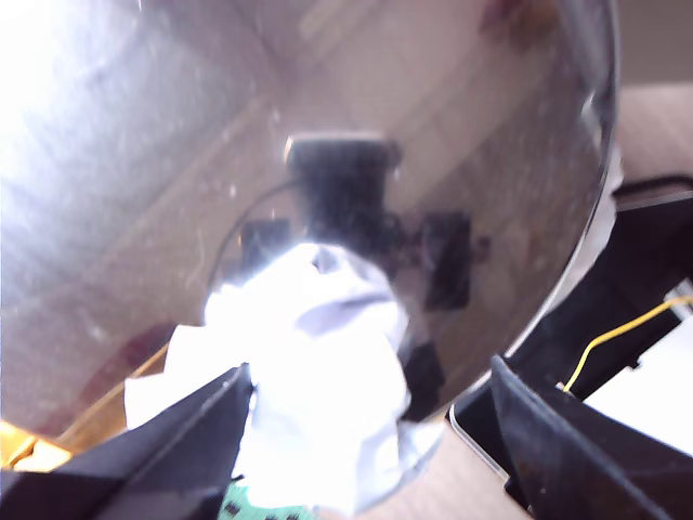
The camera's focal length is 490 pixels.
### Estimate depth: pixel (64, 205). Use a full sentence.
In camera coordinates, pixel (64, 205) has a depth of 17.0 centimeters.

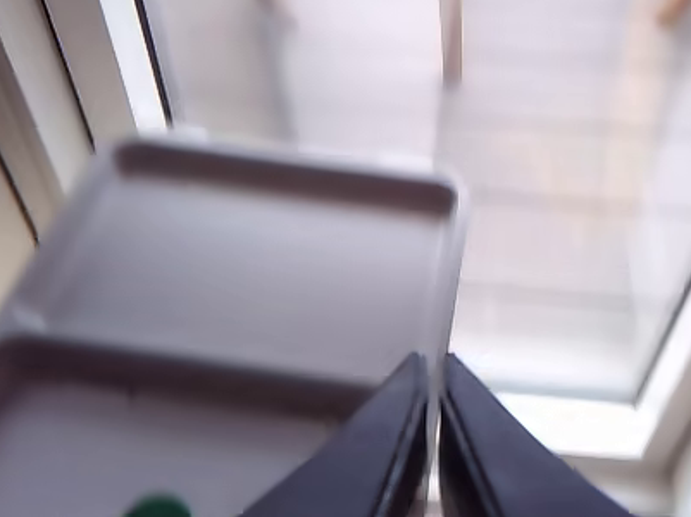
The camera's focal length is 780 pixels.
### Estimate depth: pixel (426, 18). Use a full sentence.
In camera coordinates, pixel (426, 18) has a depth of 63.4 centimeters.

